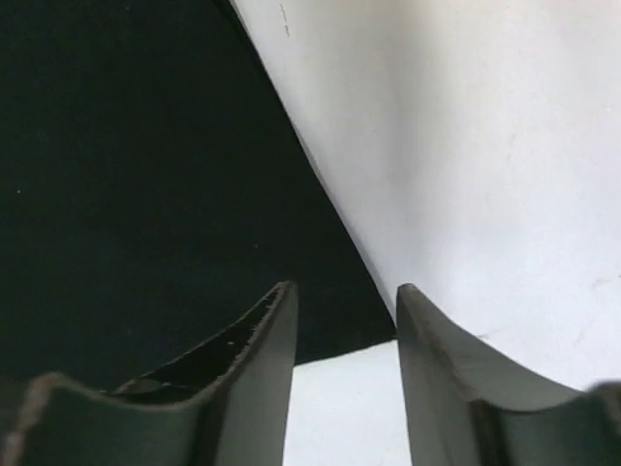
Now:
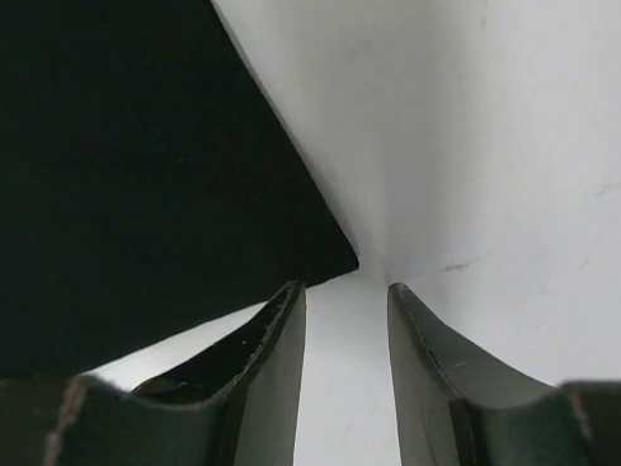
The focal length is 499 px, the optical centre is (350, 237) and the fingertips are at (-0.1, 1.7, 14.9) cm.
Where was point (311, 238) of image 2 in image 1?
[360, 311]
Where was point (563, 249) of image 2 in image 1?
[563, 328]
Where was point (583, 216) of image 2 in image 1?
[580, 303]
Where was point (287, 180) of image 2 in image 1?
[343, 265]
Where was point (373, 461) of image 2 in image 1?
out of view
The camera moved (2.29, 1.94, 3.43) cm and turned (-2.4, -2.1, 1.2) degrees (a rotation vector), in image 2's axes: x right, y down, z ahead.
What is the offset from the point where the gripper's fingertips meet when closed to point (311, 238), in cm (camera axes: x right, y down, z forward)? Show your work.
In image 1: (360, 311)
Lens distortion: small
Corrected for the turn = (360, 311) rotated by (2.4, 2.1, -1.2) degrees = (380, 289)
Shift in x = 380 - 311 = 69 px
Pixels from centre = 380 - 350 = 30 px
Depth = (focal length * move right - pixels from centre * move ahead) / shift = (499 * 2.29 - 30 * 3.43) / 69 = (1142.71 - 102.9) / 69 = 1039.81 / 69 = 15.1 cm
Right of the camera = (x - centre x) * depth / focal length = (311 - 350) * 15.1 / 499 = -1.2 cm
Down from the camera = (y - centre y) * depth / focal length = (238 - 237) * 15.1 / 499 = 0.0 cm
Offset = (right, down, depth) - fingertips = (-1.2, 0.0, 15.1) - (-0.1, 1.7, 14.9) = (-1.1, -1.7, 0.2) cm
Between the fingers? maybe
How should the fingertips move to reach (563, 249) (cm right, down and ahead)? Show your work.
In image 1: (563, 328)
Lens distortion: small
Corrected for the turn = (563, 328) rotated by (2.4, 2.1, -1.2) degrees = (585, 303)
Shift in y = 303 - 249 = 54 px
Pixels from centre = 303 - 237 = 66 px
Depth = (focal length * move down - pixels from centre * move ahead) / shift = (499 * 1.94 - 66 * 3.43) / 54 = (968.06 - 226.38) / 54 = 741.68 / 54 = 13.7 cm
Right of the camera = (x - centre x) * depth / focal length = (563 - 350) * 13.7 / 499 = 5.8 cm
Down from the camera = (y - centre y) * depth / focal length = (249 - 237) * 13.7 / 499 = 0.3 cm
Offset = (right, down, depth) - fingertips = (5.8, 0.3, 13.7) - (-0.1, 1.7, 14.9) = (5.9, -1.4, -1.2) cm
Between the fingers? no
